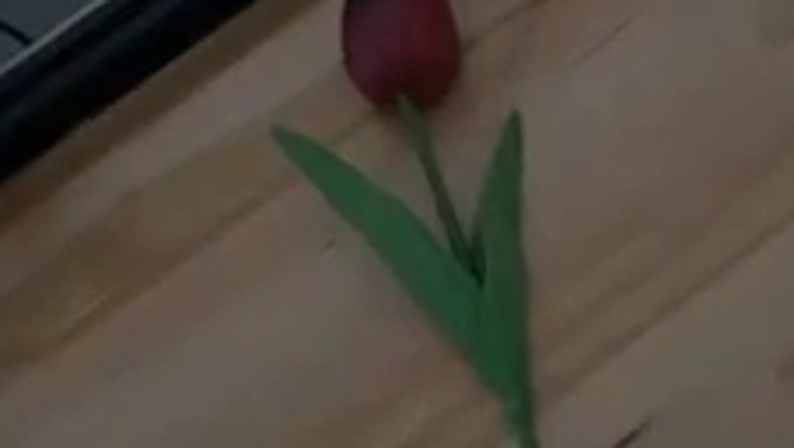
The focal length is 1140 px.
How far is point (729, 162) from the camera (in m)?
0.349
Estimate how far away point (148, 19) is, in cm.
37.7
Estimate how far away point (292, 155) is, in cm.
33.7
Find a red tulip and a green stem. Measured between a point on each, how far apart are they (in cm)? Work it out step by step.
Red tulip: at (400, 26), depth ≈ 34.6 cm
Green stem: at (515, 418), depth ≈ 33.2 cm
Offset across the image ≈ 12.4 cm
Depth offset = 34.6 − 33.2 = 1.4 cm
Total distance = √(offset across the image² + depth offset²) = √(12.4² + 1.4²) = 12.5 cm
